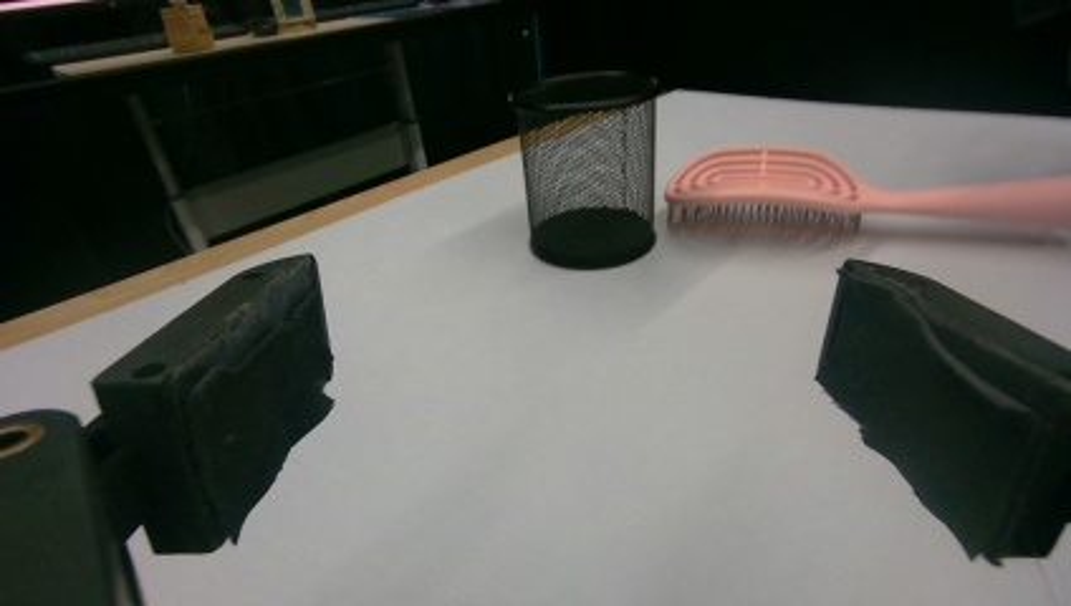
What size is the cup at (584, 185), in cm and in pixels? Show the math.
Real size: about 12.7 cm
Endpoints: (584, 74), (584, 268)
Size in pixels = 268 - 74 = 194 px
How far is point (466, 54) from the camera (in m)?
2.443
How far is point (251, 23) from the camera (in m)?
1.274
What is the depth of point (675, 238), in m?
0.361
